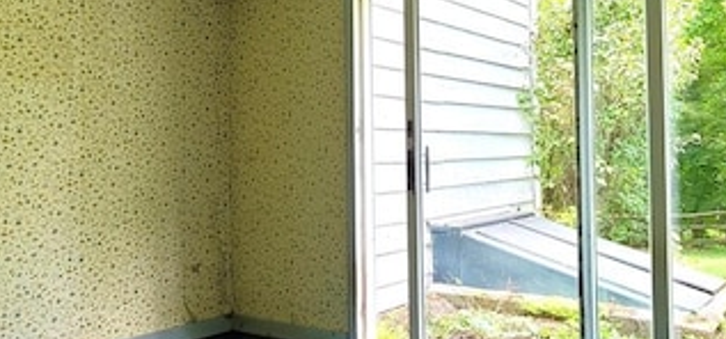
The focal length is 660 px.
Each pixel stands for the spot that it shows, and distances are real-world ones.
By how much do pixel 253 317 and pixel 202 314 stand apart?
29 cm

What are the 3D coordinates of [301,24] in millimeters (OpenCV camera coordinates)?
(-337, -841, 3893)

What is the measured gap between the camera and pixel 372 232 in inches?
147

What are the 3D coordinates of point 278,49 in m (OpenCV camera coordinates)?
(-0.48, -0.72, 4.03)

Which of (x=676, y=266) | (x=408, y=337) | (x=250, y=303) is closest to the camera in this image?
(x=676, y=266)

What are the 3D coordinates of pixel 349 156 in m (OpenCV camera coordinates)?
(-0.06, -0.07, 3.64)

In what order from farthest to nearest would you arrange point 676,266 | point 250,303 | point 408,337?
point 250,303
point 408,337
point 676,266

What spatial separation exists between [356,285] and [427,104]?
3.45 feet

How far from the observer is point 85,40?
3.68 metres

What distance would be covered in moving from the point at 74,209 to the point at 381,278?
161 cm

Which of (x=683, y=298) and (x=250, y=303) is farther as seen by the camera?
(x=250, y=303)

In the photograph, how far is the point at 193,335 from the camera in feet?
13.6

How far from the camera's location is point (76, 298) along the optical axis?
366cm

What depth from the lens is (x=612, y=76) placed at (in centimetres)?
275

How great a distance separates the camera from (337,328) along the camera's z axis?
3.76 meters

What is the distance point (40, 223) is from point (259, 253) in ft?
3.82

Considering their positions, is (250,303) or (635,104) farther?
(250,303)

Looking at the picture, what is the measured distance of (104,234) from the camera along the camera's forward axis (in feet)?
12.4

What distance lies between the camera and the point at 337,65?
370 cm

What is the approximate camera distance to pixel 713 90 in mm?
2458

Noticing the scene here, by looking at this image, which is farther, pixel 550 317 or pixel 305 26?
pixel 305 26

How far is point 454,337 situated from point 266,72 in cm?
191

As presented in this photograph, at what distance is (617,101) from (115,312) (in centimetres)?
283
